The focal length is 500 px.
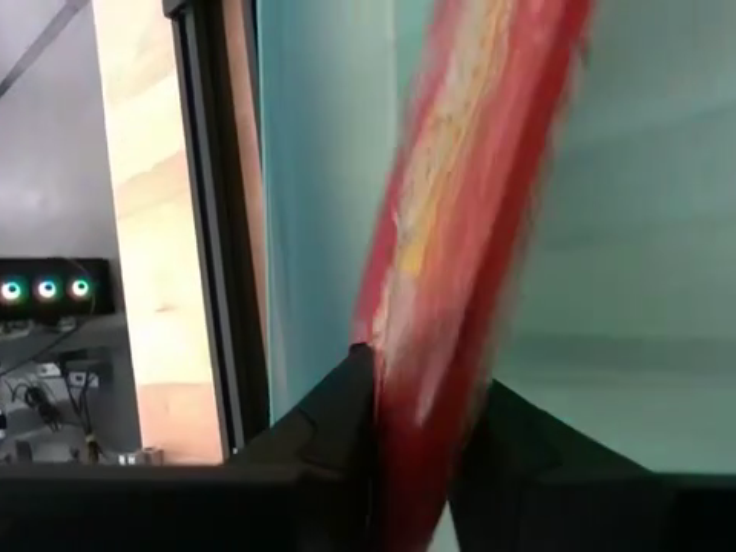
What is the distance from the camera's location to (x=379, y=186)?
197mm

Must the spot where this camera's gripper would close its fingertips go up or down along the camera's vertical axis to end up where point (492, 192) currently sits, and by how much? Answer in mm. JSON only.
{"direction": "up", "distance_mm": 32}

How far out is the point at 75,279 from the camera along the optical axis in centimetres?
186.1

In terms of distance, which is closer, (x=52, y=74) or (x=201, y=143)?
(x=201, y=143)

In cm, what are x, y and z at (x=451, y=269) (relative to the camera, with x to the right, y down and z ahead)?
(1.2, -0.1, 7.2)

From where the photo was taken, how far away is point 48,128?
2.26 metres

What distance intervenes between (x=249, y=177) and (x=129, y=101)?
145 millimetres

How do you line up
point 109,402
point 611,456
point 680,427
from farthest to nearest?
point 109,402
point 680,427
point 611,456

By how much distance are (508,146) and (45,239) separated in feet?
9.01

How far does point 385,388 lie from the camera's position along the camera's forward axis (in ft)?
0.26

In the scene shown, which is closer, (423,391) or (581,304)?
(423,391)

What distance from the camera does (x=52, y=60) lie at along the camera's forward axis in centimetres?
219.7

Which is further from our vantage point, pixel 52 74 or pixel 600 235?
pixel 52 74

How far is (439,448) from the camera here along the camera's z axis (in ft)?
0.24

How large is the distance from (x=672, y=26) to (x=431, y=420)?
0.14 metres

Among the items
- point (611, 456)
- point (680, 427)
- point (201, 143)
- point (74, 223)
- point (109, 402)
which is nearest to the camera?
point (611, 456)

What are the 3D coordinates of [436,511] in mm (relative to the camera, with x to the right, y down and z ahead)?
(10, 36, 75)

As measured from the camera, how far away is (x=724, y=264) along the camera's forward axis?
14.4 cm

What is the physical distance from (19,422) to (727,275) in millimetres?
2615

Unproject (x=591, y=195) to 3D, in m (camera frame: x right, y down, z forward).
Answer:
(0.073, -0.026, 0.164)

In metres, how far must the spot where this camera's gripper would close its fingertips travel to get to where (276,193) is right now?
0.09

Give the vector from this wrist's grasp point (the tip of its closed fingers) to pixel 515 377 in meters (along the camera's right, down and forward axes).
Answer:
(0.047, 0.017, 0.071)

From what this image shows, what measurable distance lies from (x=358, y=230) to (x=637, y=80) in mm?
105

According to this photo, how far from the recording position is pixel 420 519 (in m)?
0.07

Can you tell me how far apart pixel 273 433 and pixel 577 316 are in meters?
0.13

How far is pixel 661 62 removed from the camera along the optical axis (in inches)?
5.91

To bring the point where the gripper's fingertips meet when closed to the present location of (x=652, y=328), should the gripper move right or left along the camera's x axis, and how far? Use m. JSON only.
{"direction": "right", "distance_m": 0.081}
